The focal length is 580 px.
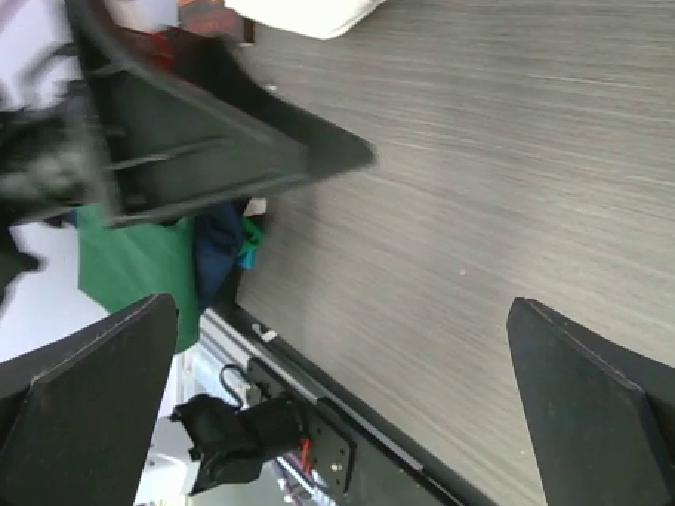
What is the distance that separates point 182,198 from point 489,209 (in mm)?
258

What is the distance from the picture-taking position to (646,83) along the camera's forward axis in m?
0.330

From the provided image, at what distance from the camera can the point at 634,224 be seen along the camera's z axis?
0.349 meters

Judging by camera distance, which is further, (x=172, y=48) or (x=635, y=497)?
(x=172, y=48)

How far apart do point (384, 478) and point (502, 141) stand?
1.144 feet

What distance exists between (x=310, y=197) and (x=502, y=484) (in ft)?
1.049

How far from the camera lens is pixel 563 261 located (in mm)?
390

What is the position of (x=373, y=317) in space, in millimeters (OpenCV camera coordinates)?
(34, 60, 550)

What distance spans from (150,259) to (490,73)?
1.208 feet

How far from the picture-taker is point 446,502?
1.689 ft

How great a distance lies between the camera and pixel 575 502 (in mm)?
105

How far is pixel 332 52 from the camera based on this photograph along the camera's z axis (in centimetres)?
53.8

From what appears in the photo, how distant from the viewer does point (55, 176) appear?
0.962ft

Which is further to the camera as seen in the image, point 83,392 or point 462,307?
point 462,307

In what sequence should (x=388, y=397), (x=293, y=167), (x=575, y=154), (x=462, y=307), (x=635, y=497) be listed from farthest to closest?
1. (x=388, y=397)
2. (x=462, y=307)
3. (x=575, y=154)
4. (x=293, y=167)
5. (x=635, y=497)

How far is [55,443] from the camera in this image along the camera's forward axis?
0.090 m

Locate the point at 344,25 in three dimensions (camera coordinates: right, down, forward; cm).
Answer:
(0.6, -19.4, 48.7)

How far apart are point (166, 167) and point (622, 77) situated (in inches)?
10.68

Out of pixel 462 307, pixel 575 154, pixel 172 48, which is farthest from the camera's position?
pixel 462 307

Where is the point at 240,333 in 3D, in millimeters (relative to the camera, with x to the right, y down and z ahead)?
(-125, 104, 756)

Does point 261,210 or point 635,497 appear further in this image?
point 261,210

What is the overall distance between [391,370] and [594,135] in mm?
282

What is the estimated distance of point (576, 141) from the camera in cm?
36.9
